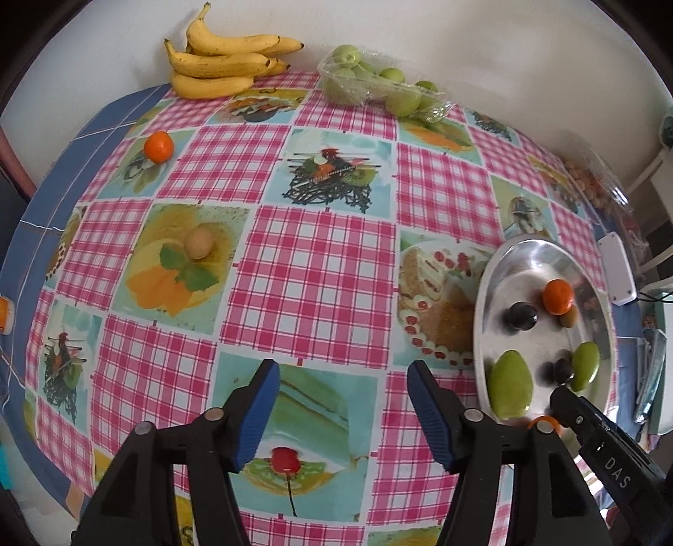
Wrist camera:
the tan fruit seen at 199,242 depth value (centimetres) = 17
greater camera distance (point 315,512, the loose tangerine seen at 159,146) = loose tangerine seen at 159,146
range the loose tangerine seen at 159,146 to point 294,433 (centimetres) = 31
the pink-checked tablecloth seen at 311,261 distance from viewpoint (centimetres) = 20
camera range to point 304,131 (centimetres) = 25
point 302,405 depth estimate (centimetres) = 16
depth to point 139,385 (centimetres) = 15
